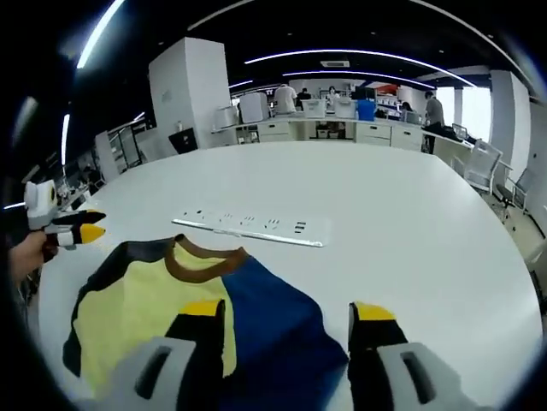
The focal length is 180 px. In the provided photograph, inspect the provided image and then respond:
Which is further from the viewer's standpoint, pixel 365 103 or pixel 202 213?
pixel 365 103

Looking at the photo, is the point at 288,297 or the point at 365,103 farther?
the point at 365,103

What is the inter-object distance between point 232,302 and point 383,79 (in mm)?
6550

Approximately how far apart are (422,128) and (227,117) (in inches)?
99.76

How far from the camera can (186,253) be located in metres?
0.232

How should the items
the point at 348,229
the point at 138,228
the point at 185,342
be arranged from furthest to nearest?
the point at 138,228, the point at 348,229, the point at 185,342

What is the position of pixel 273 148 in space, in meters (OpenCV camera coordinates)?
(-0.037, -0.280, 0.682)

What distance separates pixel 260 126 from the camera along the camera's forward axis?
197.5 cm

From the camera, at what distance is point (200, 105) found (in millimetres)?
2101

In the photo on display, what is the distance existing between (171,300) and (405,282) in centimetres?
26.9

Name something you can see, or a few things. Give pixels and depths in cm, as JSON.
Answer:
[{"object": "garment", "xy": [152, 301], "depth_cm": 16.2}]

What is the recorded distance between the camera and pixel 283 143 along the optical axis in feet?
2.448

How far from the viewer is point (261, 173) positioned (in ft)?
1.516

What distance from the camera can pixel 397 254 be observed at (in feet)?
0.634

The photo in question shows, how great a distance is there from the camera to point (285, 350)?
0.121 meters

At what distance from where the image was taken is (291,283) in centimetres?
18.5

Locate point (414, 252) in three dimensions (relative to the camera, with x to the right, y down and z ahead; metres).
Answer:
(0.173, 0.044, 0.190)

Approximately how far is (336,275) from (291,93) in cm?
427.7
